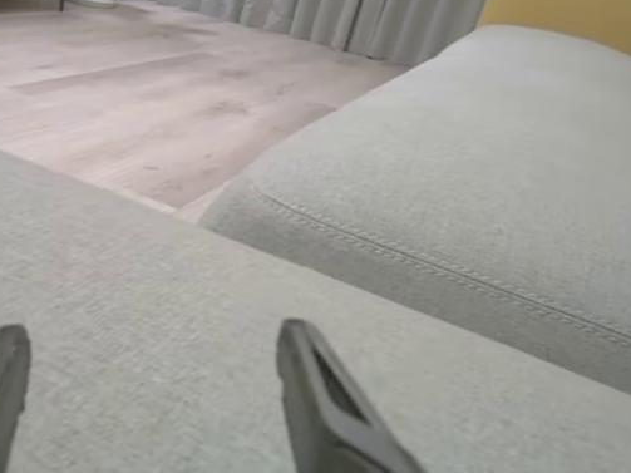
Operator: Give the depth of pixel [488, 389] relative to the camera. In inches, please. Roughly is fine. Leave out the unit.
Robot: 8
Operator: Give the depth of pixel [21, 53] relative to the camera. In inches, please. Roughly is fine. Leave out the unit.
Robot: 76
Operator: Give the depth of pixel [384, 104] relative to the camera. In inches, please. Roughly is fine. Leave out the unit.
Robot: 27
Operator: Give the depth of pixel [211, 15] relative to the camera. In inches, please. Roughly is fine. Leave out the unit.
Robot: 144
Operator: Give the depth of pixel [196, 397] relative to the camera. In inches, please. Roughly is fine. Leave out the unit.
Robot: 6
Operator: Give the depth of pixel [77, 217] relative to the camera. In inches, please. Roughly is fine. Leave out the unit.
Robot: 9
